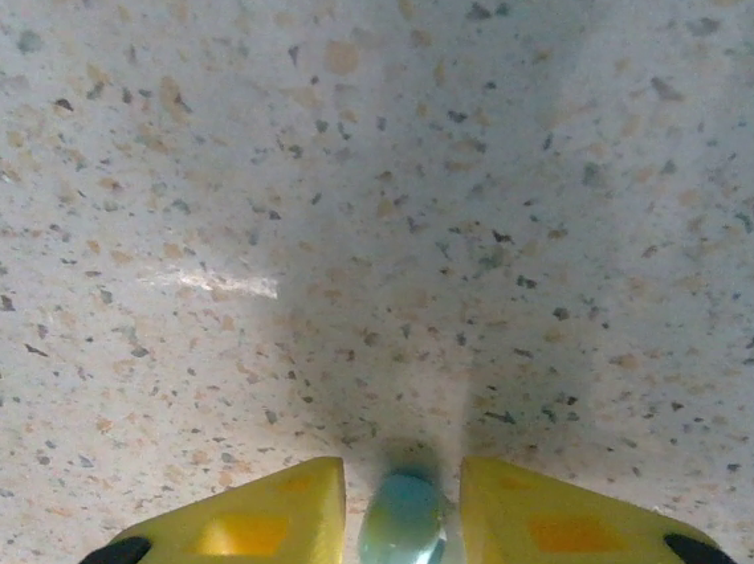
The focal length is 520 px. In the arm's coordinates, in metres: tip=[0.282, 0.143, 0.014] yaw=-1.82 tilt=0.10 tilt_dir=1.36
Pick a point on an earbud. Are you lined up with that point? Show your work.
Earbud: pixel (403, 543)
Going straight down, the gripper lands at: (401, 482)
Offset right in the picture ≈ 0.000 m
Offset up in the picture ≈ -0.005 m
Picture right, in the arm's axes = (cos(yaw), sin(yaw)) = (cos(-1.82), sin(-1.82)) = (-0.247, -0.969)
Picture up, in the arm's axes = (-sin(yaw), cos(yaw)) = (0.969, -0.247)
Move = offset right × picture right + offset up × picture up = 0.000 × (-0.247, -0.969) + (-0.005) × (0.969, -0.247) = (-0.005, 0.001) m
Target = tip + move = (0.282, 0.143) + (-0.005, 0.001) = (0.277, 0.144) m
Length of the move = √((-0.005)² + 0.001²) = 0.005 m
Lined up (within 0.02 m)? 0.005 < 0.02, so yes
